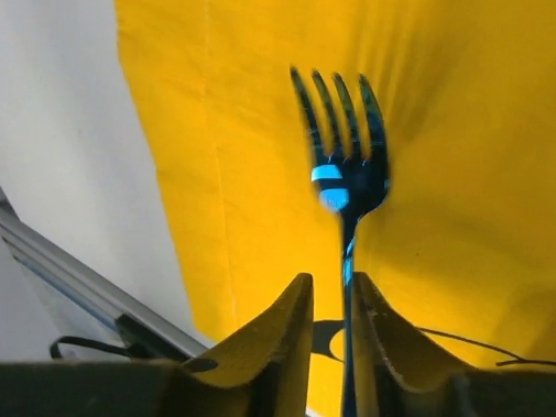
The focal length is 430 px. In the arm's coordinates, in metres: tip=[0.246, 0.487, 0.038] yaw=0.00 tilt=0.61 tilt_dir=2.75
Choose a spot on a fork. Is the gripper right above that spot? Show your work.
Fork: pixel (350, 183)
Spot straight below the gripper: (356, 252)
Offset right in the image ≈ 0.002 m
Offset up in the image ≈ 0.036 m
Image right, in the arm's axes = (cos(yaw), sin(yaw)) = (cos(0.00), sin(0.00)) = (1.000, 0.000)
Image up, in the arm's axes = (-sin(yaw), cos(yaw)) = (0.000, 1.000)
Move = offset right · image right + offset up · image up = 0.002 · (1.000, 0.000) + 0.036 · (0.000, 1.000) = (0.002, 0.036) m
Target = tip + move = (0.246, 0.487) + (0.002, 0.036) = (0.248, 0.523) m
Length of the move = √(0.002² + 0.036²) = 0.036 m
Lined up (within 0.02 m)? 0.036 ≥ 0.02, so no
